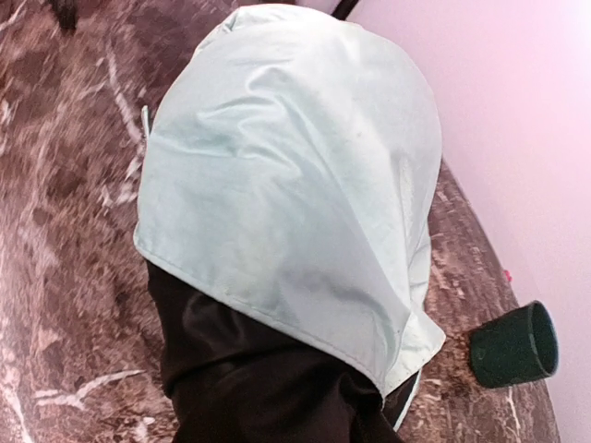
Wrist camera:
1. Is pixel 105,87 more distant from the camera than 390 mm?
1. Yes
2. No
2
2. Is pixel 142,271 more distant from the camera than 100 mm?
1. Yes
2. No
1
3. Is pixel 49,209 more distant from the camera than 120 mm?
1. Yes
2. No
1
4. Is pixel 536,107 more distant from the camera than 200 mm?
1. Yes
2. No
1
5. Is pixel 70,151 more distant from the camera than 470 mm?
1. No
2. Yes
1
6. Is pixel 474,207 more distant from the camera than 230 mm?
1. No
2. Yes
2
